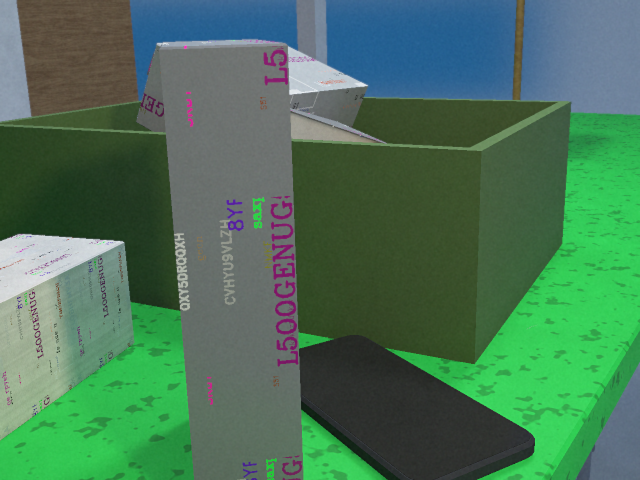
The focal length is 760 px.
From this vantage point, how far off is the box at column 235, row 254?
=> 26.0 cm
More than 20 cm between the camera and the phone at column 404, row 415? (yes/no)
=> yes
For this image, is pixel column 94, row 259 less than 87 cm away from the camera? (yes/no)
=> yes
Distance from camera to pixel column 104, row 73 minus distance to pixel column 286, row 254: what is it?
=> 522.7 cm
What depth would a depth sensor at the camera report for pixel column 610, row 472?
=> 195.2 cm
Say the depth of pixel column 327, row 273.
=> 45.3 cm
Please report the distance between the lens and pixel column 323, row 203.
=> 44.2 cm
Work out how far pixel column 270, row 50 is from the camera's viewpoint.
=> 24.4 cm
